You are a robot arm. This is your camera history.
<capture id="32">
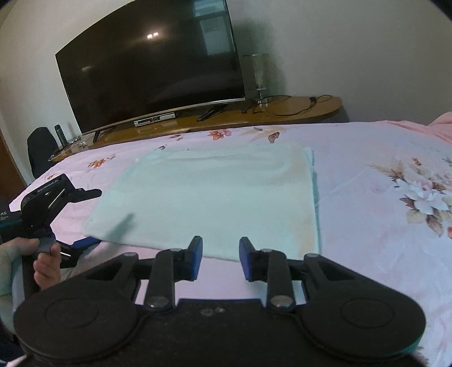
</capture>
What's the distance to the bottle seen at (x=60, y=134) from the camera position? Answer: ~135.9 cm
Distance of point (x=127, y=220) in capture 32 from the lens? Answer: ~33.6 cm
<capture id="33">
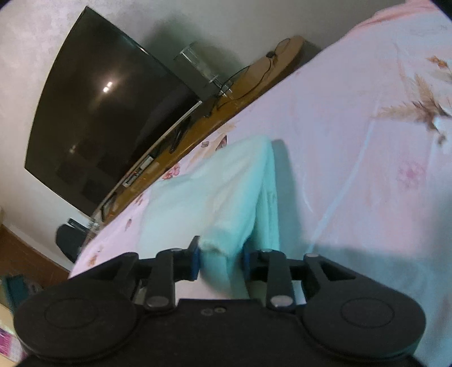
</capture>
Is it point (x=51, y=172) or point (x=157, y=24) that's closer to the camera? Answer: point (x=157, y=24)
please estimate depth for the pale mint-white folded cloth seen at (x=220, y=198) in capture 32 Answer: ~33.8 cm
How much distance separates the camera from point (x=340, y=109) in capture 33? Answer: ~20.5 cm
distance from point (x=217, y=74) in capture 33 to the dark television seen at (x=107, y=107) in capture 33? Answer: ~51.9 cm
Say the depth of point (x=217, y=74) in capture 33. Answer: ~85.5 cm
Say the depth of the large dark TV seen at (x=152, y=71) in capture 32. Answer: ~89.0 cm
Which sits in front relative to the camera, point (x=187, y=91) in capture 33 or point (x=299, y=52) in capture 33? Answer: point (x=299, y=52) in capture 33
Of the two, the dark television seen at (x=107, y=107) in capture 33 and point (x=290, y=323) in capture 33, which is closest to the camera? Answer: point (x=290, y=323) in capture 33
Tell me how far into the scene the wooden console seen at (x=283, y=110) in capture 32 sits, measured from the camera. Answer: ~87.6 cm
